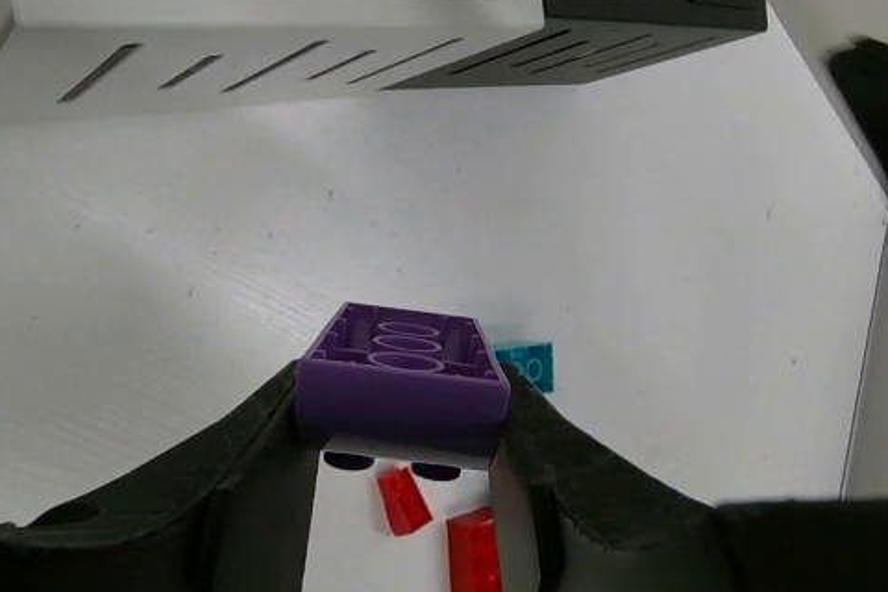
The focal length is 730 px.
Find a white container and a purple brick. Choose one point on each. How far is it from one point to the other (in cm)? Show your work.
White container: at (84, 32), depth: about 17.8 cm
Purple brick: at (396, 383), depth: about 11.3 cm
Gap across the image: about 11.3 cm
Depth gap = 17.8 - 11.3 = 6.5 cm
Straight-line distance = sqrt(gap across the image^2 + depth gap^2) = sqrt(11.3^2 + 6.5^2) = 13.0 cm
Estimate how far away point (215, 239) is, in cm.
32.9
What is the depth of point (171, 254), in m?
0.32
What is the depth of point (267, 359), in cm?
34.5
